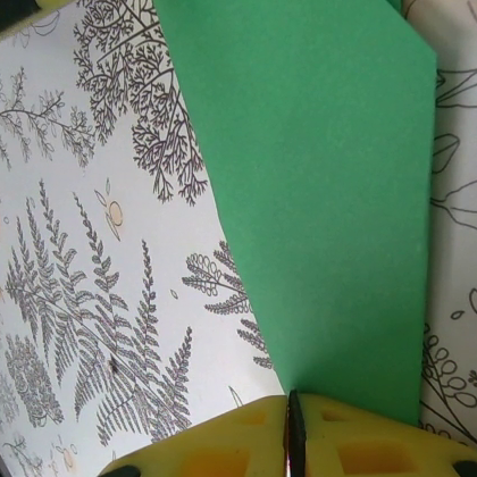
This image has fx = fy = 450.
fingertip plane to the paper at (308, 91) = 0.9 centimeters
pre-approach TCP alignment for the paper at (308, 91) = right by 0.2 centimeters, then up by 6.4 centimeters
